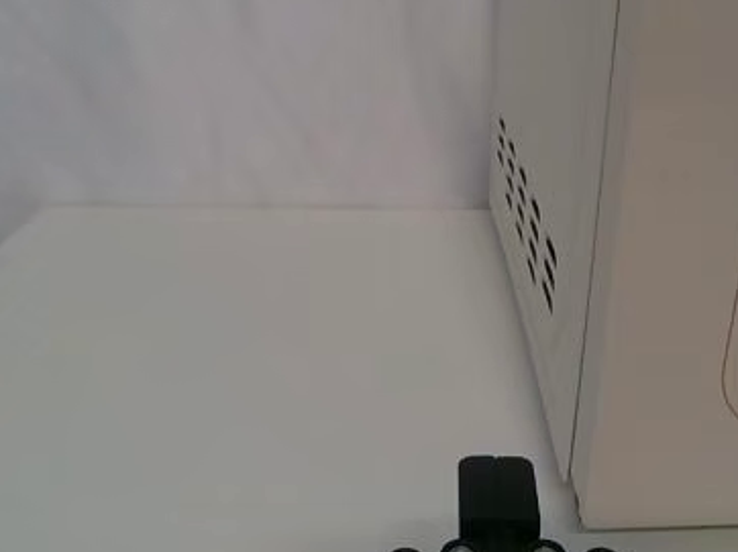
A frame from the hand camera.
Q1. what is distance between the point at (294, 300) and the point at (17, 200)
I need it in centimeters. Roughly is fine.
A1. 23 cm

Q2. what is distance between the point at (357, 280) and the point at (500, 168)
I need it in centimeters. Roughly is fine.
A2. 10 cm

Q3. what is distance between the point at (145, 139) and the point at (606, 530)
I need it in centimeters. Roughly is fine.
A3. 38 cm

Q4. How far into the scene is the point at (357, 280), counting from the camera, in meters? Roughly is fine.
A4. 0.45 m

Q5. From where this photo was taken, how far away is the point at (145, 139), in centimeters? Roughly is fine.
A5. 53 cm

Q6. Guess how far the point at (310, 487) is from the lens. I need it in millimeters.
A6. 305 mm

